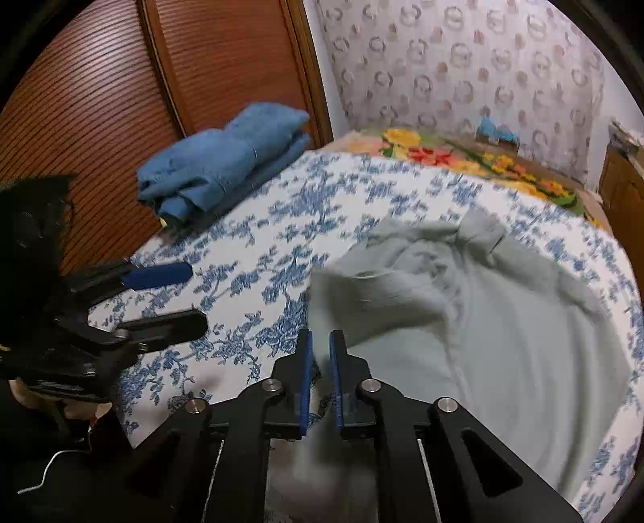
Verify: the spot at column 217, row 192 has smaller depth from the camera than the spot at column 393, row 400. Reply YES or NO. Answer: NO.
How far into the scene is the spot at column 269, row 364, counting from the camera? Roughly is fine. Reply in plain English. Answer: The spot at column 269, row 364 lies at roughly 159 millimeters from the camera.
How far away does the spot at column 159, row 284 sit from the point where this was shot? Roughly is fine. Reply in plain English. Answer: Seen from the camera, the spot at column 159, row 284 lies at a depth of 146 millimeters.
